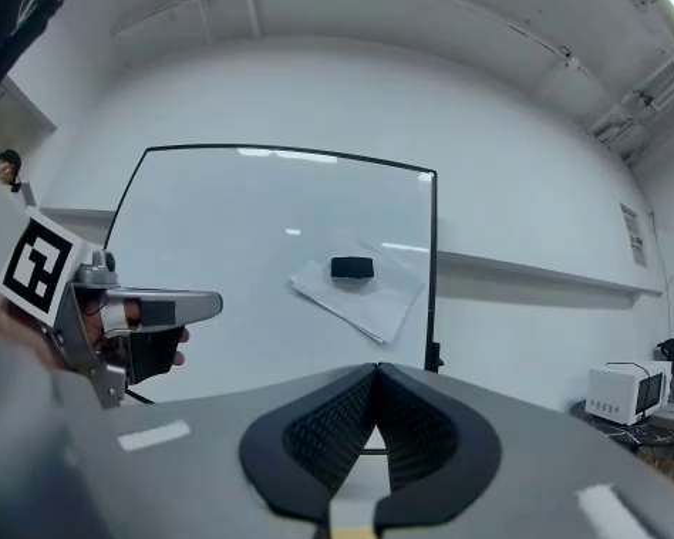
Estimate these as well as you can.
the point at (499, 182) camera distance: 35 inches
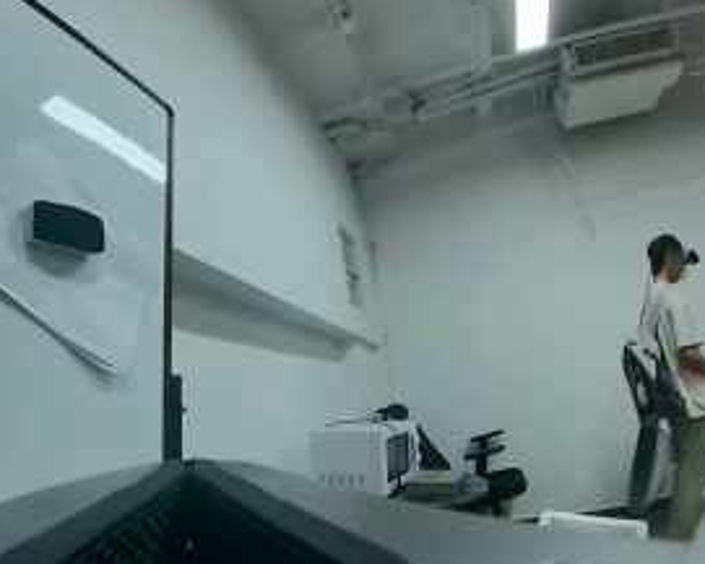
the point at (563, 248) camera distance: 139 inches
